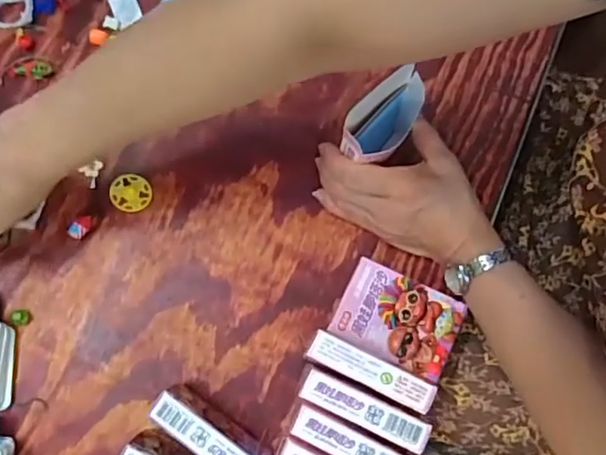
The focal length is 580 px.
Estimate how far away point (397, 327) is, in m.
0.45
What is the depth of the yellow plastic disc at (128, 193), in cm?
48.5
